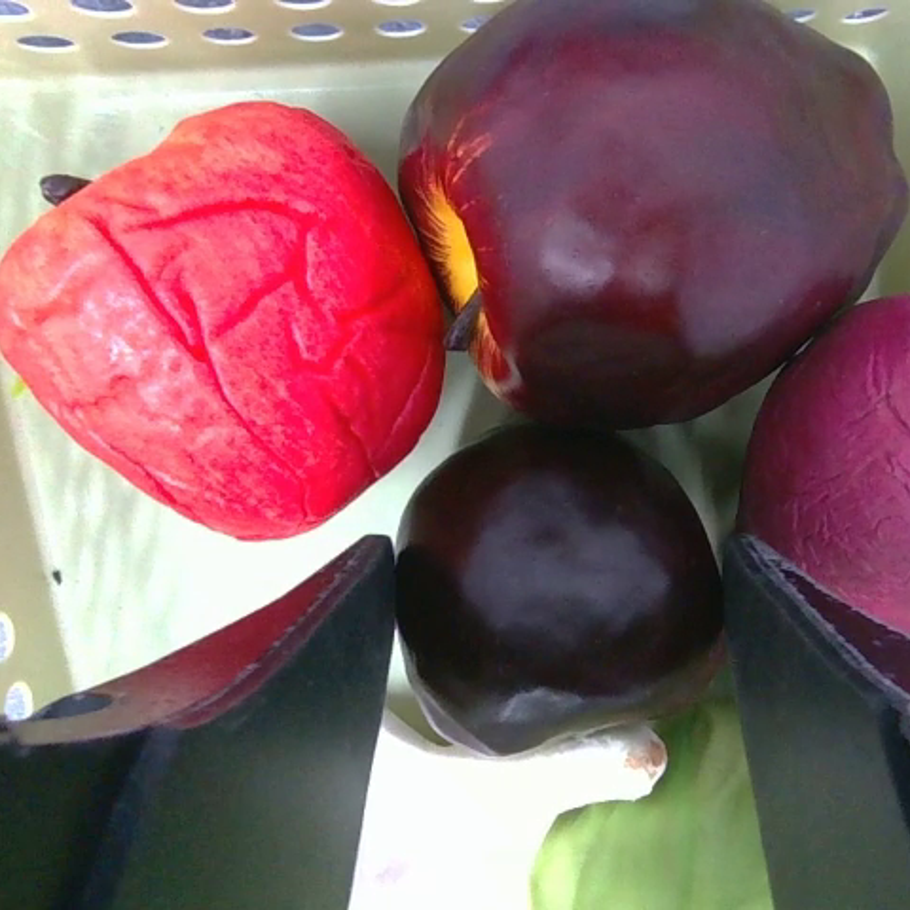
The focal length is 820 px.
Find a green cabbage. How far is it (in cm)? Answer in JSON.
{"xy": [660, 842], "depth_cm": 15.2}
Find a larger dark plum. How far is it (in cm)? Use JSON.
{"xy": [651, 200], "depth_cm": 11.0}
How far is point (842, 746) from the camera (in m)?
0.085
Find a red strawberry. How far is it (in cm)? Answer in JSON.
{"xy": [224, 313], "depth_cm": 11.2}
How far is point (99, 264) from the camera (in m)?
0.106
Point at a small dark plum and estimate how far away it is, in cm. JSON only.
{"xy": [556, 571], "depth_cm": 12.7}
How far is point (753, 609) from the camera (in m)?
0.123
